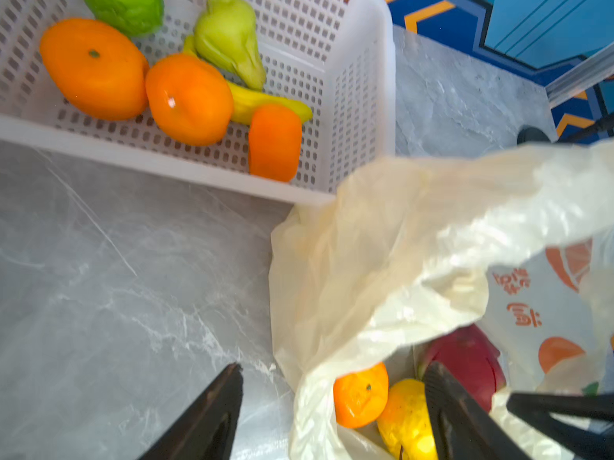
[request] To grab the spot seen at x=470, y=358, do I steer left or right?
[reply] Right
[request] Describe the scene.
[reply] A white perforated plastic basket holding orange, green and yellow produce sits on a gray marble-look surface. In front of it is an open, crinkled plastic bag with orange, yellow and dark red fruit inside. Dark gripper fingers reach in from the bottom edge, and a blue patterned area is visible at the top right.
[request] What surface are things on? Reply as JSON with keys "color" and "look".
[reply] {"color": "gray", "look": "smooth, marble-like with thin pale veins"}
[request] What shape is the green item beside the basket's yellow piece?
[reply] Pear-like, narrower at one end
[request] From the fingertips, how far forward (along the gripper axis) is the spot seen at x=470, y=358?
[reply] Approx. 142 millimeters
